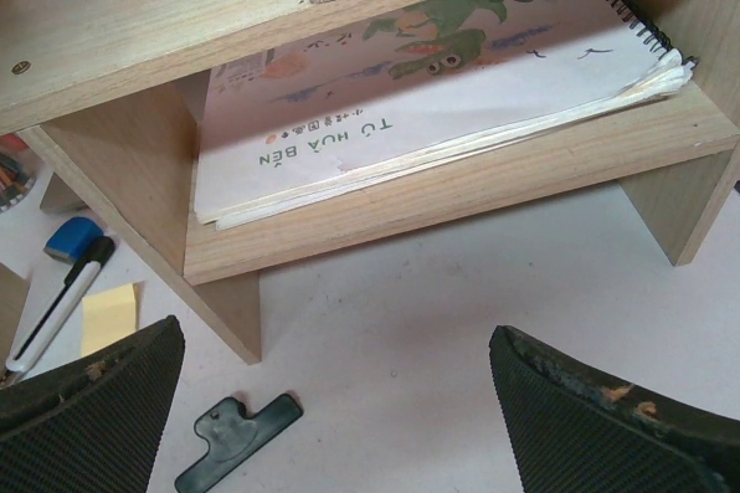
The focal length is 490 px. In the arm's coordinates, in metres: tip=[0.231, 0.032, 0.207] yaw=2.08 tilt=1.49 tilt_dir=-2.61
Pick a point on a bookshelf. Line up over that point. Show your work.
Bookshelf: at (103, 40)
Going straight down, the gripper lands at: (419, 483)
Error right in the image ≈ -0.089 m
Error up in the image ≈ 0.120 m
Image right, in the arm's axes = (cos(yaw), sin(yaw)) = (cos(2.08), sin(2.08)) = (-0.487, 0.873)
Image up, in the arm's axes = (-sin(yaw), cos(yaw)) = (-0.873, -0.487)
Move = error right × image right + error up × image up = -0.089 × (-0.487, 0.873) + 0.120 × (-0.873, -0.487) = (-0.061, -0.136) m
Target = tip + move = (0.231, 0.032) + (-0.061, -0.136) = (0.170, -0.104) m
Distance to move = √((-0.061)² + (-0.136)²) = 0.149 m
Already lined up (within 0.02 m)? 0.149 ≥ 0.02, so no
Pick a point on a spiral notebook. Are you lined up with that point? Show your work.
Spiral notebook: at (451, 77)
Going straight down, the gripper lands at: (419, 483)
Error right in the image ≈ 0.053 m
Error up in the image ≈ 0.200 m
Image right, in the arm's axes = (cos(yaw), sin(yaw)) = (cos(2.08), sin(2.08)) = (-0.487, 0.873)
Image up, in the arm's axes = (-sin(yaw), cos(yaw)) = (-0.873, -0.487)
Move = error right × image right + error up × image up = 0.053 × (-0.487, 0.873) + 0.200 × (-0.873, -0.487) = (-0.200, -0.051) m
Target = tip + move = (0.231, 0.032) + (-0.200, -0.051) = (0.031, -0.019) m
Distance to move = √((-0.200)² + (-0.051)²) = 0.206 m
Lined up (within 0.02 m)? 0.206 ≥ 0.02, so no
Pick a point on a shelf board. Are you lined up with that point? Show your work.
Shelf board: at (672, 131)
Going straight down, the gripper lands at: (419, 483)
Error right in the image ≈ 0.161 m
Error up in the image ≈ 0.144 m
Image right, in the arm's axes = (cos(yaw), sin(yaw)) = (cos(2.08), sin(2.08)) = (-0.487, 0.873)
Image up, in the arm's axes = (-sin(yaw), cos(yaw)) = (-0.873, -0.487)
Move = error right × image right + error up × image up = 0.161 × (-0.487, 0.873) + 0.144 × (-0.873, -0.487) = (-0.204, 0.070) m
Target = tip + move = (0.231, 0.032) + (-0.204, 0.070) = (0.027, 0.102) m
Distance to move = √((-0.204)² + 0.070²) = 0.216 m
Lined up (within 0.02 m)? 0.216 ≥ 0.02, so no
